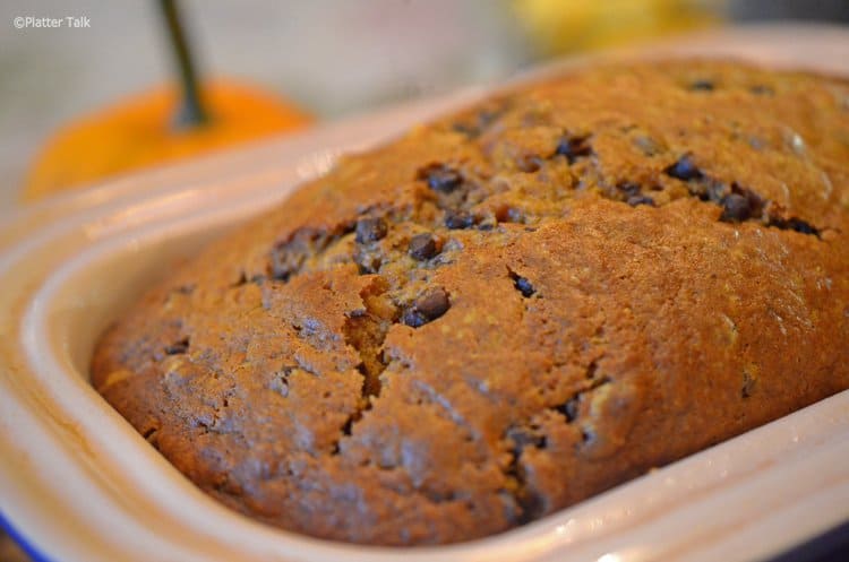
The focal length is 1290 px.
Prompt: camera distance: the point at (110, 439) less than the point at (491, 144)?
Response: Yes.

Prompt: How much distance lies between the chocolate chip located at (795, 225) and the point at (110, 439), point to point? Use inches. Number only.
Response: 6.1

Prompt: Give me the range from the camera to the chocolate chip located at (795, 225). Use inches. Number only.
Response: 11.3

